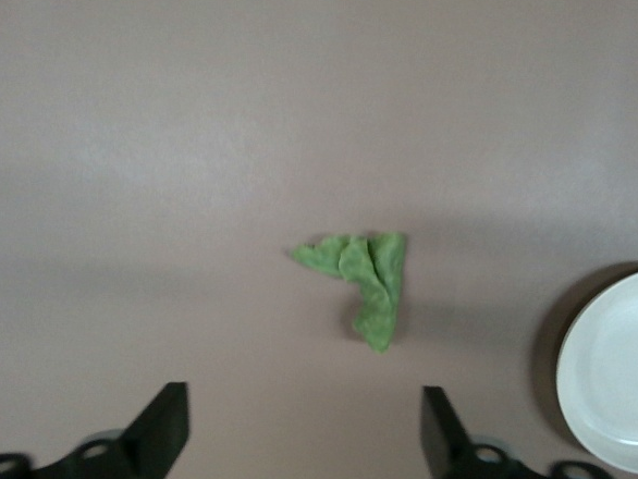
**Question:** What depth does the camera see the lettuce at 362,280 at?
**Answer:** The camera is 38.1 centimeters from the lettuce at 362,280.

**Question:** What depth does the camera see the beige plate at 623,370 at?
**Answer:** The camera is 38.3 centimeters from the beige plate at 623,370.

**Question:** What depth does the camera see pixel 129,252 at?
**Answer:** The camera is 39.9 centimeters from pixel 129,252.

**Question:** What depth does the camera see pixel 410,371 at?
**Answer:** The camera is 40.0 centimeters from pixel 410,371.

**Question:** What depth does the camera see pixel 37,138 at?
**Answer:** The camera is 39.1 centimeters from pixel 37,138.

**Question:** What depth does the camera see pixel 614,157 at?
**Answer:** The camera is 37.1 centimeters from pixel 614,157.

